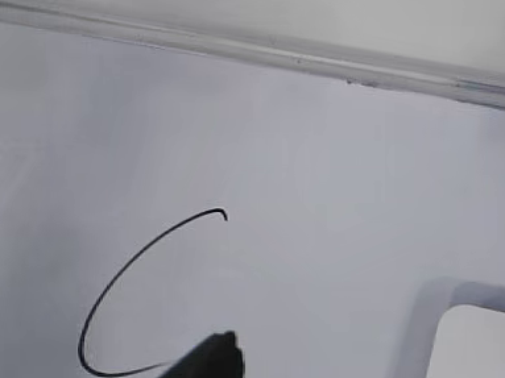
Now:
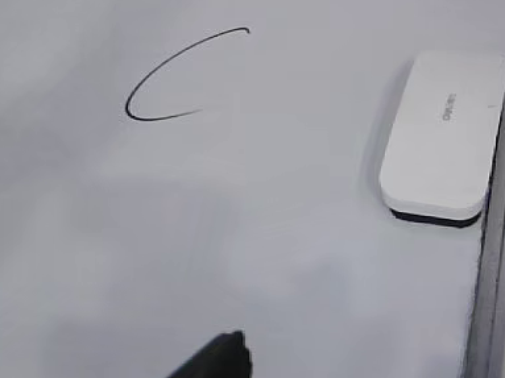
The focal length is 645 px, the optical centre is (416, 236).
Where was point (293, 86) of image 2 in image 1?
[284, 320]
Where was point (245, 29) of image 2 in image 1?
[221, 212]
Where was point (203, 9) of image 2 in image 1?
[166, 171]
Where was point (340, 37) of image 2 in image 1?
[342, 233]
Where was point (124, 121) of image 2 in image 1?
[79, 375]
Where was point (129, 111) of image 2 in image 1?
[84, 357]
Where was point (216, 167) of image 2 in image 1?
out of view
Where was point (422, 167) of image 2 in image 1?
out of view
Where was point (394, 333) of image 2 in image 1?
out of view
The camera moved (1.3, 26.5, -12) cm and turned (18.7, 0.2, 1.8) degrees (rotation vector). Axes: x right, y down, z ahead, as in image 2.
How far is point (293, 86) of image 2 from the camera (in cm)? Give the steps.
Match in image 1: (284, 320)
Lens distortion: small
Corrected for the turn = (284, 320) rotated by (-18.7, -0.2, -1.8) degrees = (274, 557)
Disparity in y = 557 - 86 = 471 px
Pixels from centre = 557 - 236 = 321 px
Depth = (focal length · move down - pixels from centre · move ahead) / disparity = (645 · 26.5 - 321 · (-12)) / 471 = (17092.5 - (-3852)) / 471 = 20944.5 / 471 = 44.5 cm
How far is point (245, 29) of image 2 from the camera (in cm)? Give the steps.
Match in image 1: (221, 212)
Lens distortion: small
Corrected for the turn = (221, 212) rotated by (-18.7, -0.2, -1.8) degrees = (213, 435)
Disparity in y = 435 - 29 = 406 px
Pixels from centre = 435 - 236 = 199 px
Depth = (focal length · move down - pixels from centre · move ahead) / disparity = (645 · 26.5 - 199 · (-12)) / 406 = (17092.5 - (-2388)) / 406 = 19480.5 / 406 = 48.0 cm
